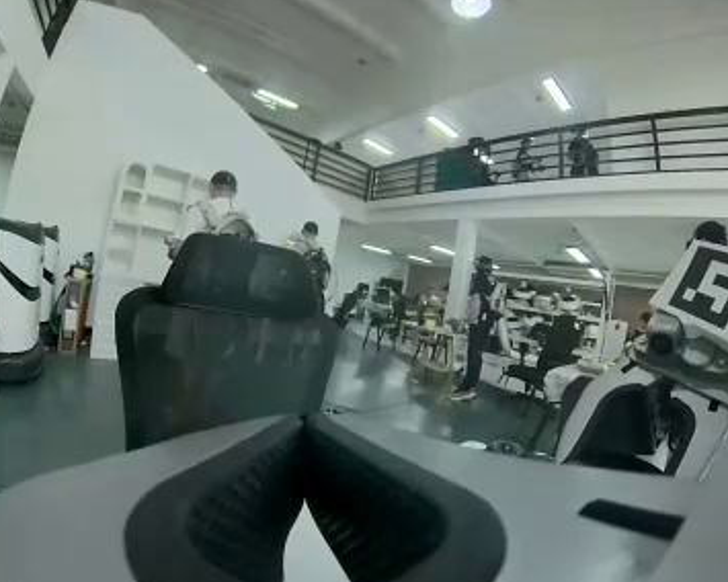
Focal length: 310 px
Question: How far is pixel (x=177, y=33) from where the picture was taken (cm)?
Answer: approximately 528.0cm

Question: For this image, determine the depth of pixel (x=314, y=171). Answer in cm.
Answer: approximately 659.0cm

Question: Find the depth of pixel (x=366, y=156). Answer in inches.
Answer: approximately 406.2in

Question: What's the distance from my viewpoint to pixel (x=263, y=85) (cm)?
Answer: approximately 762.0cm

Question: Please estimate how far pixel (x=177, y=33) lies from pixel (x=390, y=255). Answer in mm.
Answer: approximately 9028mm

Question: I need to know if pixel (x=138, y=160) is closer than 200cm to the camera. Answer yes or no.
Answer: no

